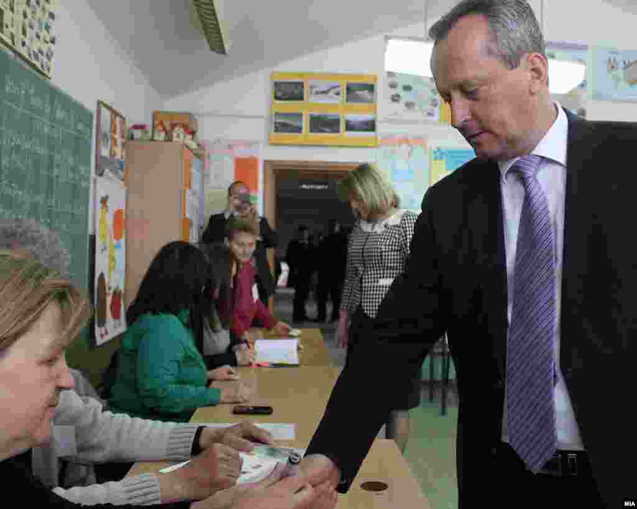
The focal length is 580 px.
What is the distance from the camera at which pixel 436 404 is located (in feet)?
15.0

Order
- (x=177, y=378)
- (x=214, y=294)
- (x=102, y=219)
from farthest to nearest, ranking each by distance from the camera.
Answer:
(x=102, y=219)
(x=214, y=294)
(x=177, y=378)

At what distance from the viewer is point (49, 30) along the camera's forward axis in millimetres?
2695

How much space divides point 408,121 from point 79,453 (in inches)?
182

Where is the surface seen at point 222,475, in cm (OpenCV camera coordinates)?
(-21, 48, 126)

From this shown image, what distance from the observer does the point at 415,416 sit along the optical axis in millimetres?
4219

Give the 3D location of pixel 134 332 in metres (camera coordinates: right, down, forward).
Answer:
(-0.66, 0.28, 2.06)

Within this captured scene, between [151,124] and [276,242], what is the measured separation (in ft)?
4.95

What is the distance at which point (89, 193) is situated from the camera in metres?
3.34

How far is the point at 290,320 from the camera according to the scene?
8.68 meters

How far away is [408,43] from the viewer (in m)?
3.76

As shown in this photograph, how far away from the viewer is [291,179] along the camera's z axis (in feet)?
38.1

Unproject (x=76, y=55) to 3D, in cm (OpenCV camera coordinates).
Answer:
(-132, -108, 315)

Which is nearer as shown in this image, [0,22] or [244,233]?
[0,22]

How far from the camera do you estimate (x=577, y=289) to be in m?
0.96

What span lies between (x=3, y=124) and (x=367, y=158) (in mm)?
3737

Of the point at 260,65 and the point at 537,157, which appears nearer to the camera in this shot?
the point at 537,157

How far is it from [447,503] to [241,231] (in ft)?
5.60

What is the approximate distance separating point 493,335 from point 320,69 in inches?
191

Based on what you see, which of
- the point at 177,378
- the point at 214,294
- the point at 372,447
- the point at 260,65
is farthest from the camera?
the point at 260,65

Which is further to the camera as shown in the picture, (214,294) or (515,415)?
(214,294)

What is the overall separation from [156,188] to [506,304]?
3587 millimetres

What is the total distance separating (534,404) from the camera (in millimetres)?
981
